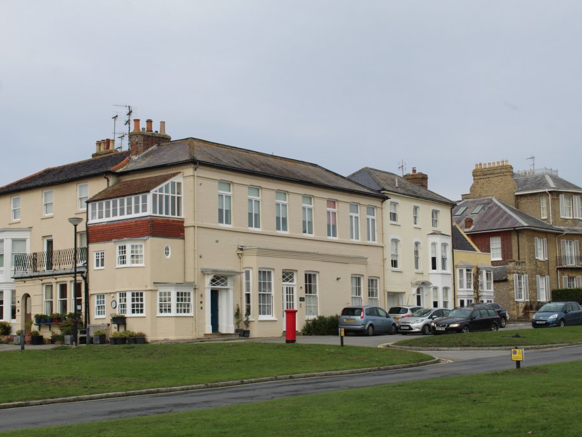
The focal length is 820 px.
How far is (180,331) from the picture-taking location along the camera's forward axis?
38.0 metres

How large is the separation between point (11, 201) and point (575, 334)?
103ft

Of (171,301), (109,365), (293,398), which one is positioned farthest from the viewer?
(171,301)

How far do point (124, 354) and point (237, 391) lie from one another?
30.8ft

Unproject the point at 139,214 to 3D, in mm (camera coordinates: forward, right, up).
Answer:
(38304, -7074, 194)

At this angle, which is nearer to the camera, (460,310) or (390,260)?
(460,310)

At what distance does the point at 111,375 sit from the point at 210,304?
54.0 feet

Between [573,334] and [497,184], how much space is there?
38.7 metres

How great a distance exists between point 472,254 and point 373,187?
41.5 ft

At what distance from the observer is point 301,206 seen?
46126mm

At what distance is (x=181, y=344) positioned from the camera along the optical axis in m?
32.8

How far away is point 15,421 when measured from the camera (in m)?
15.6

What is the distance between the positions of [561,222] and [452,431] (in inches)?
2519

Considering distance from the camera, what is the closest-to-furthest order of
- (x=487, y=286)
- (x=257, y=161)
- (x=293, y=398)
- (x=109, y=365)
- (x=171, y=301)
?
(x=293, y=398), (x=109, y=365), (x=171, y=301), (x=257, y=161), (x=487, y=286)

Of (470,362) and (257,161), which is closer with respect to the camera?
(470,362)

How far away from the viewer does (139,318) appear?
124ft

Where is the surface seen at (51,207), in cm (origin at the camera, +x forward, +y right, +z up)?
(4502, -1312, 61)

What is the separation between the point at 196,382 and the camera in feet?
72.4

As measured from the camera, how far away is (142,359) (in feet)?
89.7

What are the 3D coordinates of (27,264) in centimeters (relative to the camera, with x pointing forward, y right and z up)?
(4489, -1441, -254)

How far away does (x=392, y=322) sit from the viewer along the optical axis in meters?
43.3

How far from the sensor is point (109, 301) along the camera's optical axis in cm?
3899

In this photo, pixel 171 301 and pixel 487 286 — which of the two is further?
pixel 487 286
